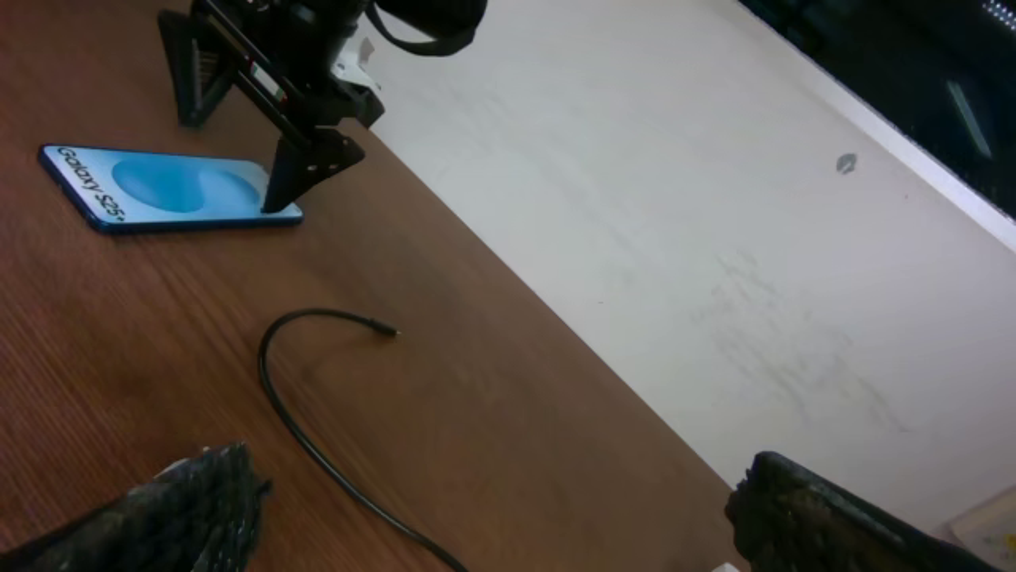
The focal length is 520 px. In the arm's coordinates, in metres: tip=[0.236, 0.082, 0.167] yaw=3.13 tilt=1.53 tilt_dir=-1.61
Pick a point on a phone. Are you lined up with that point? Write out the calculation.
Phone: pixel (138, 191)
Where the gripper would land if lowered straight down: below the image
Offset right in the image ~ -0.179 m
Offset up in the image ~ 0.255 m
Image right, in the arm's axes = (cos(yaw), sin(yaw)) = (cos(3.13), sin(3.13)) = (-1.000, 0.012)
Image up, in the arm's axes = (-sin(yaw), cos(yaw)) = (-0.012, -1.000)
Move = offset right * image right + offset up * image up = -0.179 * (-1.000, 0.012) + 0.255 * (-0.012, -1.000) = (0.176, -0.257) m
Goal = tip + move = (0.236, 0.082) + (0.176, -0.257) = (0.412, -0.175) m
Distance to move = sqrt(0.176**2 + (-0.257)**2) = 0.311 m
Lined up (within 0.02 m)? 0.311 >= 0.02, so no
